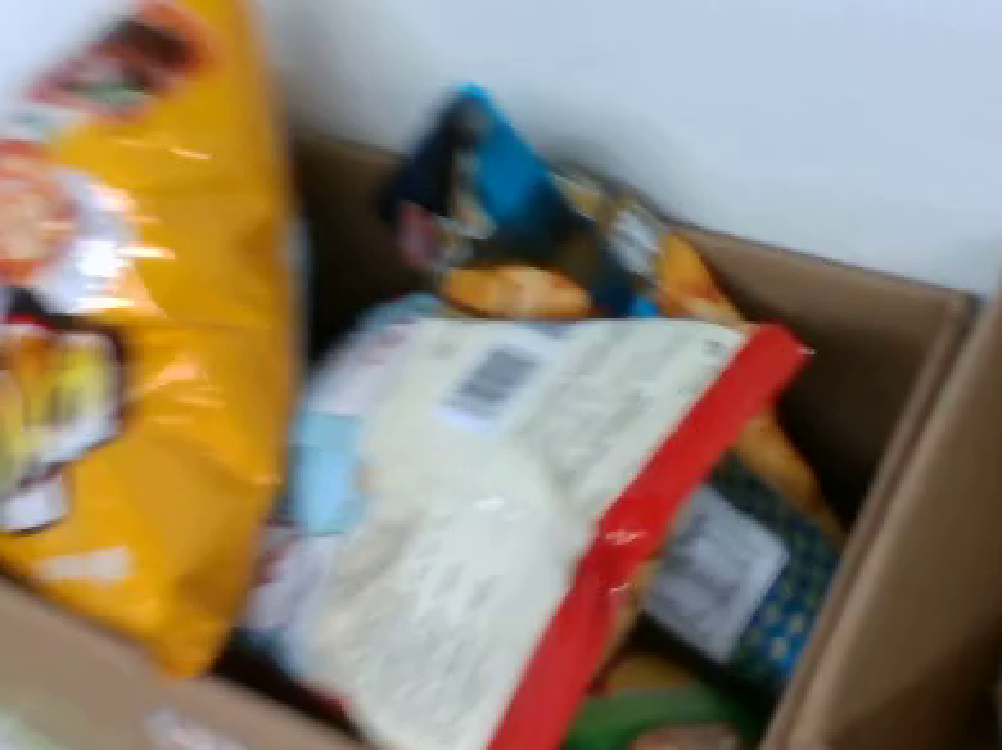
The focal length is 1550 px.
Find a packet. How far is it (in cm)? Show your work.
Pixel: (98, 281)
Endpoints: (94, 40), (109, 625)
Size in pixels = sqrt((109 - 94)^2 + (625 - 40)^2) = 585 px
True size: about 19.4 cm
Distance = focal length * true size / size in pixels = 1550 * 19.4 / 585 = 51.4 cm
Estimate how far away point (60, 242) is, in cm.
50.9
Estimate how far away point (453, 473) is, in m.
0.453
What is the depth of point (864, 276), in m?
0.530
